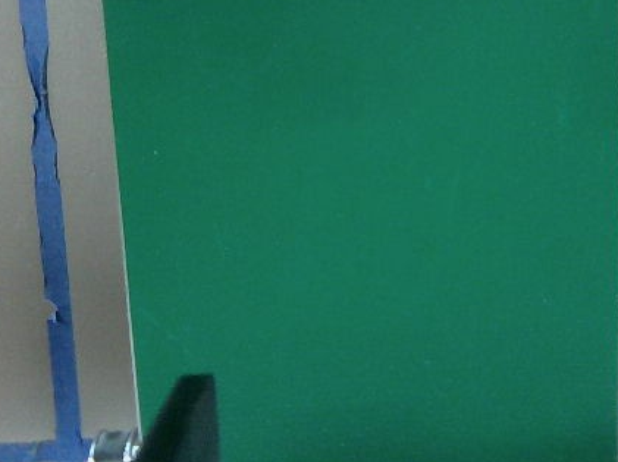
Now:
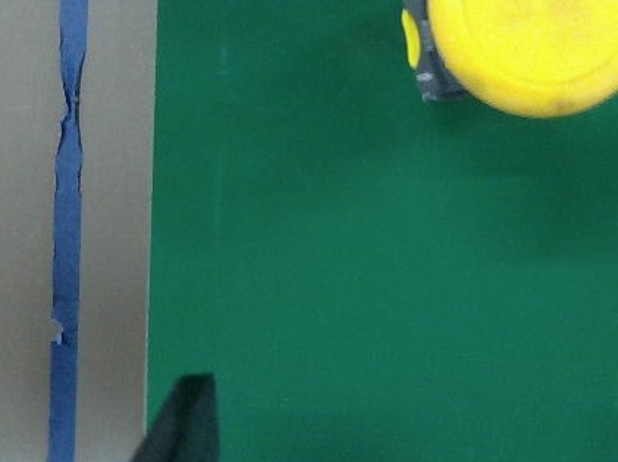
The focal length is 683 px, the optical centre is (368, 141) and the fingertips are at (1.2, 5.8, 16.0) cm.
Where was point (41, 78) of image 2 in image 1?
[9, 75]
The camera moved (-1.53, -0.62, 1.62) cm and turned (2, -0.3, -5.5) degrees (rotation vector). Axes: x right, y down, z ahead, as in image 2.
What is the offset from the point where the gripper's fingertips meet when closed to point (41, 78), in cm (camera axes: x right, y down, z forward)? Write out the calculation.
Same point in image 1: (9, 75)
Lens distortion: small
Corrected for the turn = (9, 75) rotated by (-2, 0.3, 5.5) degrees = (22, 65)
Disparity in x = 22 - 41 = -19 px
Pixels from centre = 22 - 368 = -346 px
Depth = (focal length × move right - pixels from centre × move ahead) / disparity = (683 × (-1.53) - (-346) × 1.62) / (-19) = (-1044.99 - (-560.52)) / (-19) = -484.47 / (-19) = 25.5 cm
Right of the camera = (x - centre x) × depth / focal length = (41 - 368) × 25.5 / 683 = -12.2 cm
Down from the camera = (y - centre y) × depth / focal length = (78 - 141) × 25.5 / 683 = -2.4 cm
From the fingertips = (right, down, depth) - fingertips = (-12.2, -2.4, 25.5) - (1.2, 5.8, 16.0) = (-13.4, -8.2, 9.5) cm
Between the fingers? no
